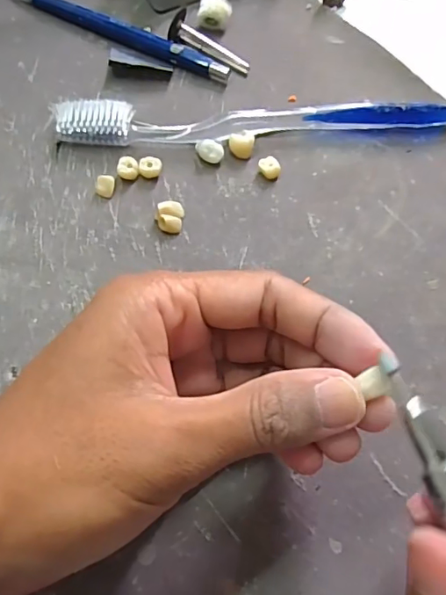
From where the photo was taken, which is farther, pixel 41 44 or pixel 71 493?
pixel 41 44

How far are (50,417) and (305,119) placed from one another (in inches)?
7.29

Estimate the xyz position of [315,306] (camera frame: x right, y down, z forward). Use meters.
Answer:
(0.027, 0.003, 0.151)

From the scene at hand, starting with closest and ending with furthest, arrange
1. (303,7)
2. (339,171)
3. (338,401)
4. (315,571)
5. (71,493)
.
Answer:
(71,493) → (338,401) → (315,571) → (339,171) → (303,7)

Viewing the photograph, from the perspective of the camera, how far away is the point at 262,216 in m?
0.229

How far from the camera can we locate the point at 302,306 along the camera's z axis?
0.151 m

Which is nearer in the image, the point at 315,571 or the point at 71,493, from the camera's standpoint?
the point at 71,493

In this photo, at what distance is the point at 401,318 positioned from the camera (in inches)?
8.39

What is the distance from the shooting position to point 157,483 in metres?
0.120

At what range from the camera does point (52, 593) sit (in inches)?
6.47

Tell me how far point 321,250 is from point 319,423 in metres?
0.103

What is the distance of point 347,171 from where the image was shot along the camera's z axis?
242 millimetres

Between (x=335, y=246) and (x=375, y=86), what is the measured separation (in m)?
0.097

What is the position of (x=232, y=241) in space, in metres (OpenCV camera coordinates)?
(0.003, -0.025, 0.223)

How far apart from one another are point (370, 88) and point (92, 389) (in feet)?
0.706

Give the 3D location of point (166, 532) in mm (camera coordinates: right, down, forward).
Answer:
(-20, 82, 175)

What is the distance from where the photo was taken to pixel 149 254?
0.219m

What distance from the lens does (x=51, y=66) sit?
0.258m

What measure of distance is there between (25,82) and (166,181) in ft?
0.319

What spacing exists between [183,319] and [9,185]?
131mm

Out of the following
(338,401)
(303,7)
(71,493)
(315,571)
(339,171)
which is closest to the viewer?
(71,493)

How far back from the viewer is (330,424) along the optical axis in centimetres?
13.9

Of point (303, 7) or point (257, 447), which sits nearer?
point (257, 447)
